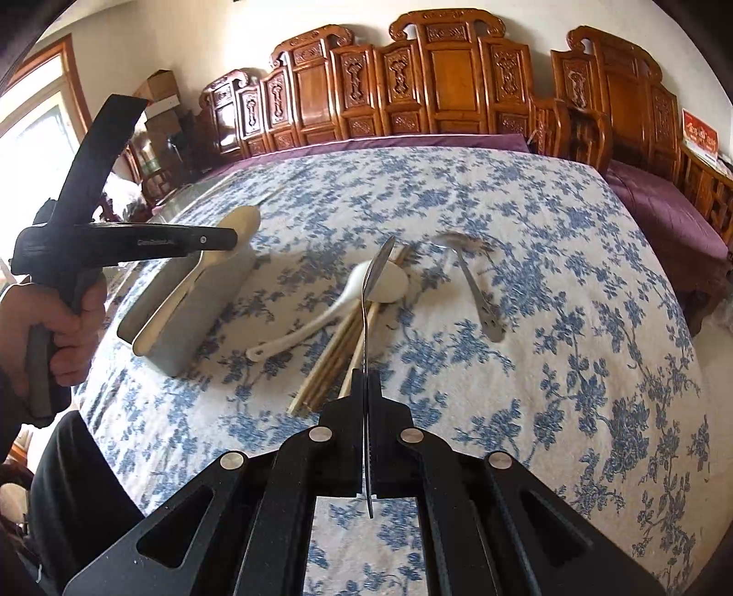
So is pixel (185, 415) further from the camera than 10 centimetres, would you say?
Yes.
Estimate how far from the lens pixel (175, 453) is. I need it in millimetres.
Approx. 190 millimetres.
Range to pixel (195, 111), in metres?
Approx. 1.400 metres.
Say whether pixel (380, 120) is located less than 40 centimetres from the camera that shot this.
No.
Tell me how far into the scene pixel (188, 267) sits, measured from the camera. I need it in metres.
Approx. 0.360 metres.
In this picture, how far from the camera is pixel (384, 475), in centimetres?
Approx. 6.7 centimetres.
